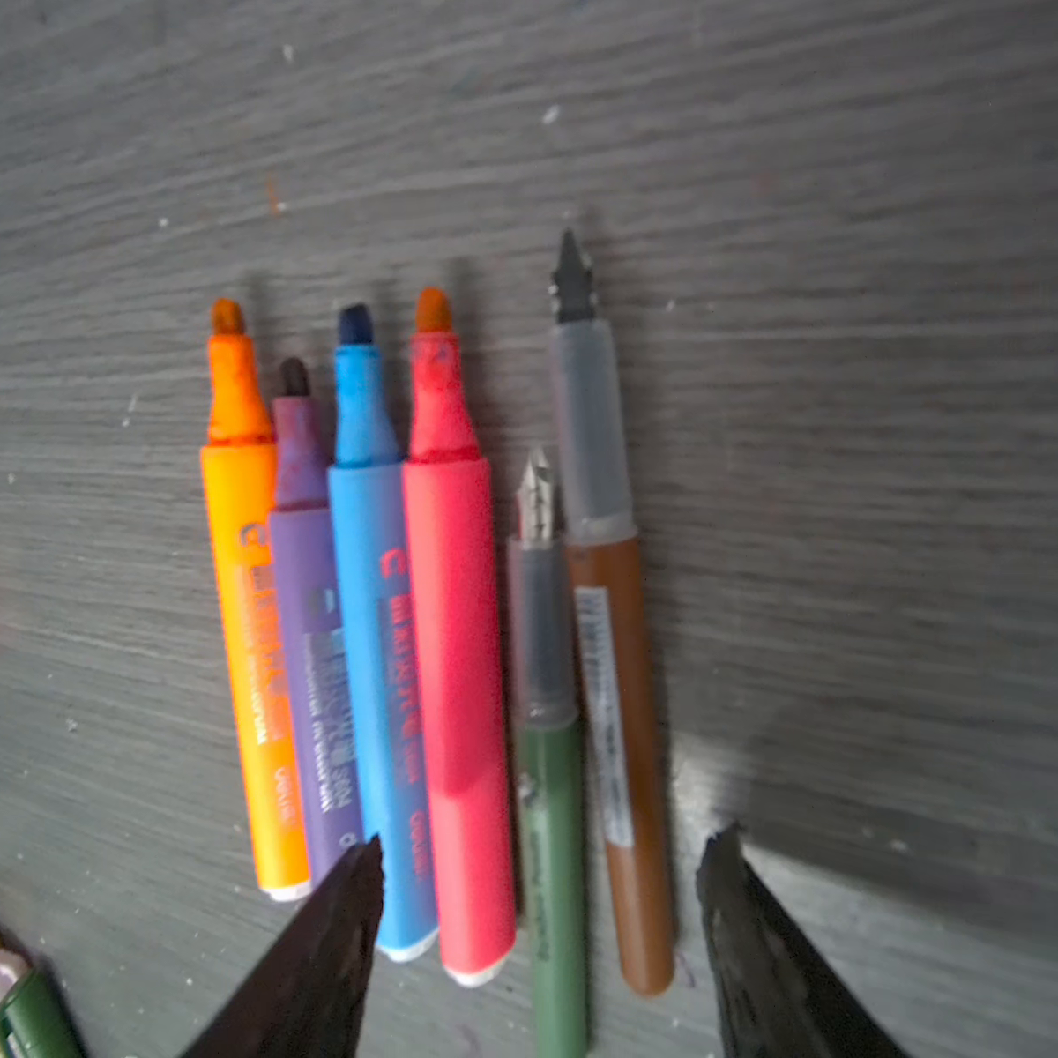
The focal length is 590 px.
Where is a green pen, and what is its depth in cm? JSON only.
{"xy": [542, 659], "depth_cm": 10.3}
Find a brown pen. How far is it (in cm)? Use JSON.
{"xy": [601, 534], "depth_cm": 9.2}
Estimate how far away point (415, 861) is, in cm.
11.8
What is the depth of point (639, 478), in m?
0.098
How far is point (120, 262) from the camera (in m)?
0.133
